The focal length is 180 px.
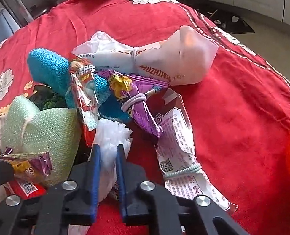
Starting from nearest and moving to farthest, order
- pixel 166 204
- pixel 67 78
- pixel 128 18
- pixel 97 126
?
pixel 166 204
pixel 97 126
pixel 67 78
pixel 128 18

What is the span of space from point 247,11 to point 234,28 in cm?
21.9

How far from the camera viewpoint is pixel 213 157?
0.155 metres

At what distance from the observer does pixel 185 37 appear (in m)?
0.154

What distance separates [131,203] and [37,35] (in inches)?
19.23

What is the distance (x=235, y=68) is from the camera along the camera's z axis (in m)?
0.203

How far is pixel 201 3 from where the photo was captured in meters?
1.282

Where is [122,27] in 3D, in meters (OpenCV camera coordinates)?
(-0.035, -0.158, 0.290)

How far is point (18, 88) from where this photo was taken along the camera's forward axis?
0.275 metres

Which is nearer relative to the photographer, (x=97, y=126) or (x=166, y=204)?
(x=166, y=204)

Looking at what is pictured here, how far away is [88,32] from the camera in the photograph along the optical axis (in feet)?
1.047

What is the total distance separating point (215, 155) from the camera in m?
0.155

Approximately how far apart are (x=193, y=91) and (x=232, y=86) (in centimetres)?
5.1

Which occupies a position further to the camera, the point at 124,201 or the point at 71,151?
the point at 71,151

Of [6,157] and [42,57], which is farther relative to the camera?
[42,57]

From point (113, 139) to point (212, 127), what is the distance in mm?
100

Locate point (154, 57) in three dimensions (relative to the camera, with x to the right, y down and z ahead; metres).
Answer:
(0.011, -0.062, 0.182)

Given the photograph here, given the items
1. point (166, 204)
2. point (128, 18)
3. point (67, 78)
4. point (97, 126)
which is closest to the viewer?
point (166, 204)

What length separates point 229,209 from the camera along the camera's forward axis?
12.6cm

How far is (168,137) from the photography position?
0.498 feet

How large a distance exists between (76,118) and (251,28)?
1409 mm

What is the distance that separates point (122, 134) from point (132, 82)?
53 millimetres

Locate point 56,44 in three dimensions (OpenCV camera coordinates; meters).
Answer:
(-0.184, -0.155, 0.329)
